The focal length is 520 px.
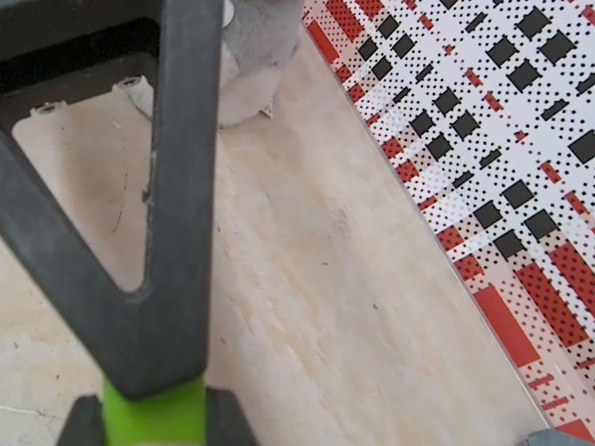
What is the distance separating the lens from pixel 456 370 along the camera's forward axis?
46.4cm

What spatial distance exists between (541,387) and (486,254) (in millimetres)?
113

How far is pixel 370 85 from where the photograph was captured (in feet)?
2.162

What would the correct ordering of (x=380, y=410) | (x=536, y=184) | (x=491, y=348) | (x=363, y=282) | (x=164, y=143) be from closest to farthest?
(x=164, y=143)
(x=380, y=410)
(x=363, y=282)
(x=491, y=348)
(x=536, y=184)

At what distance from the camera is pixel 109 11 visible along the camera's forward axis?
0.274ft

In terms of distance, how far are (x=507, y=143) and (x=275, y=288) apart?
0.305 meters

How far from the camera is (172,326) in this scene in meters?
0.086

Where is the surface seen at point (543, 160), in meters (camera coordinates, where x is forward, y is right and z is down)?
(0.550, 0.212, -0.059)

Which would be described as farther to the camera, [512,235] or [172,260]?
[512,235]

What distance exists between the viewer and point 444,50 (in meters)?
0.597

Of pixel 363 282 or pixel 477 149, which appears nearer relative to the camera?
pixel 363 282

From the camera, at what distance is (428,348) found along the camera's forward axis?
0.455 meters

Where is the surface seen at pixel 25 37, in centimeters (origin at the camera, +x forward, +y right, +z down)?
(7.8, -4.6, -3.0)

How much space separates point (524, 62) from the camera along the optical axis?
0.550 meters

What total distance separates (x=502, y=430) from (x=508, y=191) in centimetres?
21.1

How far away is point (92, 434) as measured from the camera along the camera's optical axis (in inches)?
3.21

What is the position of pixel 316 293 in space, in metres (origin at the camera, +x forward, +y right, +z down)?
(0.405, 0.009, 0.045)

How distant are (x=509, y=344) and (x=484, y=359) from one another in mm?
90

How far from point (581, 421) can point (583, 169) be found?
0.648 feet

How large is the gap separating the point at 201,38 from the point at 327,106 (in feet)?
1.653

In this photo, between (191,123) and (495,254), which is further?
(495,254)

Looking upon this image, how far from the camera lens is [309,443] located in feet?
1.082

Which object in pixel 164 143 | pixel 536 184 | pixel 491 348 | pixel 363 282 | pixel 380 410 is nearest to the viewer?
pixel 164 143
